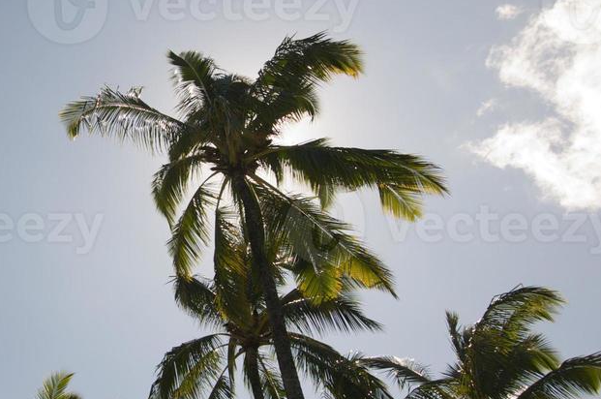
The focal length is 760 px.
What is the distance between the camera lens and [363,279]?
14.8m

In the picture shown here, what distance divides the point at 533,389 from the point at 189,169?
9.01 m

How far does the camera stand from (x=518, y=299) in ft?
62.4

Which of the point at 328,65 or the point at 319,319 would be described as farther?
the point at 319,319

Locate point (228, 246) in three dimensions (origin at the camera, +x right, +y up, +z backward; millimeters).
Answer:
(-1471, -955, -15421)

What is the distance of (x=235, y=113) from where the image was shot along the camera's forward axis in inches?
552

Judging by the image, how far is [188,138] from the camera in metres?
13.5

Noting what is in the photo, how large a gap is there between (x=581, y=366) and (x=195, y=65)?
10.3 metres

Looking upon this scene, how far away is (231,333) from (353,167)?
5.55 meters

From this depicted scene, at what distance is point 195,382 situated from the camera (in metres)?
17.0

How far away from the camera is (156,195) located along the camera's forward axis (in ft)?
47.3

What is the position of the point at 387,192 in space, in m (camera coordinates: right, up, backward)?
(1.48, 0.11, -14.28)

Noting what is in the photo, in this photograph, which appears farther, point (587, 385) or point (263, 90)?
point (587, 385)

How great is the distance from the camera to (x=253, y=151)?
14087 millimetres

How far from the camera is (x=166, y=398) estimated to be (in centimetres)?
1679

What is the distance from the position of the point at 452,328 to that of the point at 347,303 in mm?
2955

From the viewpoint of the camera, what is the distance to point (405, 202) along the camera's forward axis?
562 inches

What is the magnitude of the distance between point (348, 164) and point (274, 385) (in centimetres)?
667

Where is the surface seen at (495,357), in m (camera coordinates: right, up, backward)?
(4.22, -3.58, -18.03)

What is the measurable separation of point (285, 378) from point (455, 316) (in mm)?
8419
